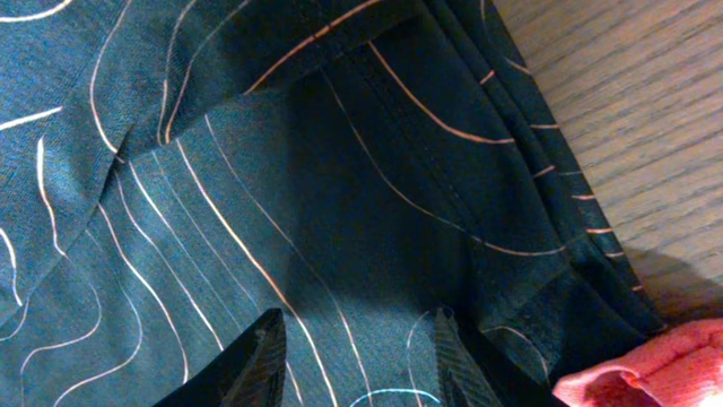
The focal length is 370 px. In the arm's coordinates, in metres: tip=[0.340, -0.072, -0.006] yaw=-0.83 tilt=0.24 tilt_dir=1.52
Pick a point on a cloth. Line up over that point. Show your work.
Cloth: at (295, 156)
Going straight down, the gripper lands at: (361, 324)
Gap right in the image ≈ -0.017 m
Gap up in the image ≈ 0.045 m
Image right, in the arm's axes = (cos(yaw), sin(yaw)) = (cos(-0.83), sin(-0.83)) = (0.675, -0.738)
Image up, in the arm's axes = (-sin(yaw), cos(yaw)) = (0.738, 0.675)
Move = gap right · image right + gap up · image up = -0.017 · (0.675, -0.738) + 0.045 · (0.738, 0.675) = (0.022, 0.043) m
New position = tip + move = (0.340, -0.072) + (0.022, 0.043) = (0.362, -0.029) m
Distance to move = √(0.022² + 0.043²) = 0.048 m
Lined up before the move (within 0.02 m)? 0.048 ≥ 0.02, so no
